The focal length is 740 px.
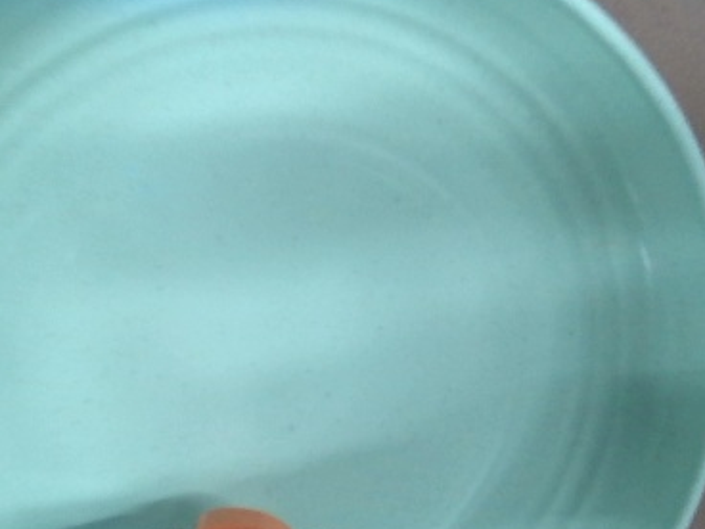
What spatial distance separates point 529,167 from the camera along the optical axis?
0.170 meters

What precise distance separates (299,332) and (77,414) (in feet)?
0.171

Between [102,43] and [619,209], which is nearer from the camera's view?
[102,43]

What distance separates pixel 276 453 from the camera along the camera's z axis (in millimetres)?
171

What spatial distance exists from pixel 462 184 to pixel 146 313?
7.5 cm

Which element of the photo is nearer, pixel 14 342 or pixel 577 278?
pixel 14 342

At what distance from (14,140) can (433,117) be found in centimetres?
8.6

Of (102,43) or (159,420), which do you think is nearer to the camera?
(102,43)

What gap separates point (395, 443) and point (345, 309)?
3.6 cm

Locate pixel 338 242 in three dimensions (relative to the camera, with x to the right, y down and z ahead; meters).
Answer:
(-0.003, -0.005, 0.165)

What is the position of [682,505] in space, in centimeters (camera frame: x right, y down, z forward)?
(7.9, 5.7, 17.9)

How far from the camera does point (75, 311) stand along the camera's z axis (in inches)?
6.00

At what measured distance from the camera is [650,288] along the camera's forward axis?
0.577 feet

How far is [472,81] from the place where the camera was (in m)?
0.162

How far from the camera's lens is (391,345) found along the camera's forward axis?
6.82 inches

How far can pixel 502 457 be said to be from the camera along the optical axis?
0.607ft

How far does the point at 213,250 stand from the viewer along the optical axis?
0.159 meters

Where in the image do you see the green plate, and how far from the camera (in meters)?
(253,230), 0.160 meters
